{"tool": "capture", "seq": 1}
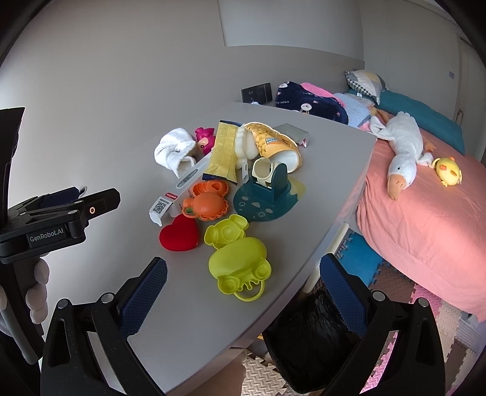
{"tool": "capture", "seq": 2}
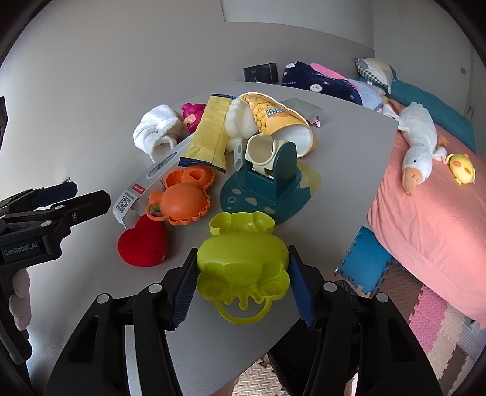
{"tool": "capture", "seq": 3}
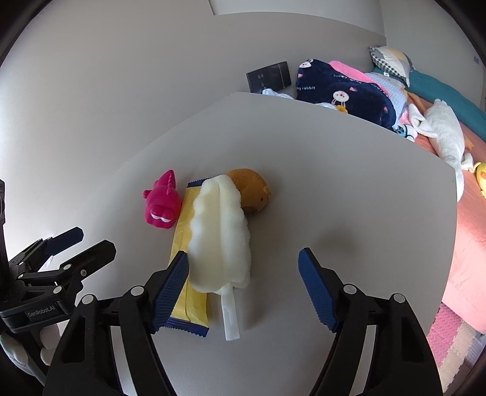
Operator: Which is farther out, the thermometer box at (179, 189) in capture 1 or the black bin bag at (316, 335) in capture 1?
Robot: The black bin bag.
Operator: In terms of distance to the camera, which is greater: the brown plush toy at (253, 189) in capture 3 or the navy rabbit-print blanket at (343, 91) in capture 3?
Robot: The navy rabbit-print blanket.
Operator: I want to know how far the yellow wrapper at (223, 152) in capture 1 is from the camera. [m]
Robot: 0.259 m.
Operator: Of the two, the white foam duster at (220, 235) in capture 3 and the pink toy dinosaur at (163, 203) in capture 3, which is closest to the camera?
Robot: The white foam duster.
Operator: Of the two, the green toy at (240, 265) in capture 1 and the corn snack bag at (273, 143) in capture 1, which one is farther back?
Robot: The corn snack bag.
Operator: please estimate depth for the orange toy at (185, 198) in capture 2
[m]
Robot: 0.140 m.
